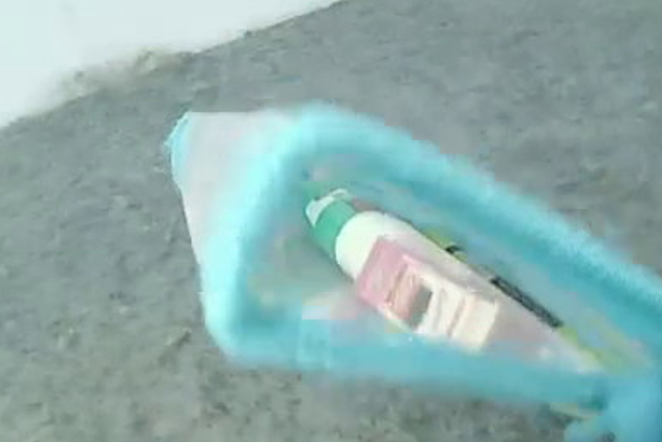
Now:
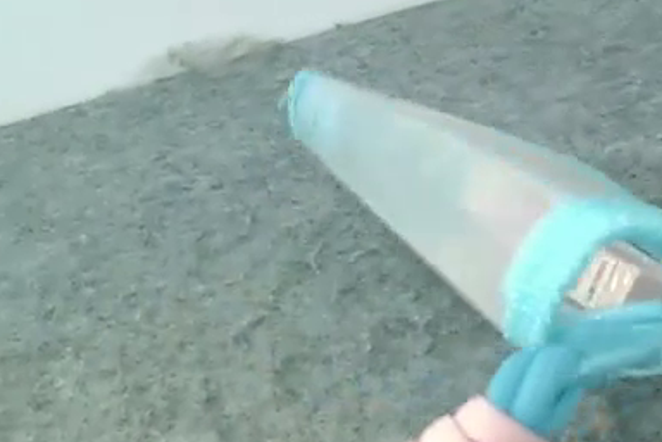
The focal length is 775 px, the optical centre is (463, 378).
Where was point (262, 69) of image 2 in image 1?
[174, 82]
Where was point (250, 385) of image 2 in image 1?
[179, 405]
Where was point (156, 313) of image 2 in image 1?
[79, 341]
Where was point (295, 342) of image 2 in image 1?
[222, 357]
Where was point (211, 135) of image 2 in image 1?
[125, 154]
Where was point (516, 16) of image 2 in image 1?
[426, 9]
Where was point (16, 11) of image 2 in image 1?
out of view
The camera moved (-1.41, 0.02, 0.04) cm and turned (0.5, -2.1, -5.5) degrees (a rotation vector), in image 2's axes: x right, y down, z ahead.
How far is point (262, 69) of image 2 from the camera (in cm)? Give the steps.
Same point in image 1: (174, 82)
Lens distortion: small
With the camera's turn undone = (174, 82) rotated by (-0.5, 2.1, 5.5) degrees = (236, 69)
Disparity in x = 236 - 262 = -26 px
Pixels from centre = 236 - 463 = -227 px
Depth = (focal length * move right - pixels from centre * move ahead) / disparity = (775 * (-1.41) - (-227) * 0.04) / (-26) = (-1092.75 - (-9.08)) / (-26) = -1083.67 / (-26) = 41.7 cm
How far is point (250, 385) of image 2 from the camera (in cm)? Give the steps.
Same point in image 1: (179, 405)
Lens distortion: small
With the camera's turn undone = (179, 405) rotated by (-0.5, 2.1, 5.5) degrees = (209, 386)
Disparity in x = 209 - 250 = -41 px
Pixels from centre = 209 - 463 = -254 px
Depth = (focal length * move right - pixels from centre * move ahead) / disparity = (775 * (-1.41) - (-254) * 0.04) / (-41) = (-1092.75 - (-10.16)) / (-41) = -1082.59 / (-41) = 26.4 cm
